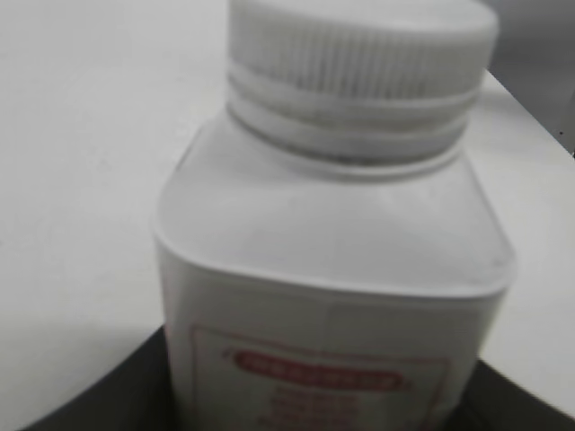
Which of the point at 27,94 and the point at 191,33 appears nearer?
the point at 27,94

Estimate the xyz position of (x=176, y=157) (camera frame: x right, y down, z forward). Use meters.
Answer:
(-0.061, -0.024, 0.245)

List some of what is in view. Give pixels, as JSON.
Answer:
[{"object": "bottle", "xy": [331, 269]}, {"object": "cap", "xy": [359, 44]}]

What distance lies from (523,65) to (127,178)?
59.9 centimetres

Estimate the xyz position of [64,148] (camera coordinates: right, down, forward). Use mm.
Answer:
(-119, -28, 237)

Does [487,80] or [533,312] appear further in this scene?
[487,80]

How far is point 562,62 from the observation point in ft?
2.017

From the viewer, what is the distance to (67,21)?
41.2 cm

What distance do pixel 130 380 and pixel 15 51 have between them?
341 mm

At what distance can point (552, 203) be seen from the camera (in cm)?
25.6

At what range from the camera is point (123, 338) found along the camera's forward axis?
147 mm

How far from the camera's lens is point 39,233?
0.181 metres

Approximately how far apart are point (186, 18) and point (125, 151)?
291mm

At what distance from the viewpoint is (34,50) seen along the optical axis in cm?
34.2

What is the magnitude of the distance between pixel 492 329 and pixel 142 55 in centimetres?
33.1

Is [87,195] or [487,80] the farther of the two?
[487,80]

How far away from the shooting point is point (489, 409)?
0.070m

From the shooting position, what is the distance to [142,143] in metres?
0.253
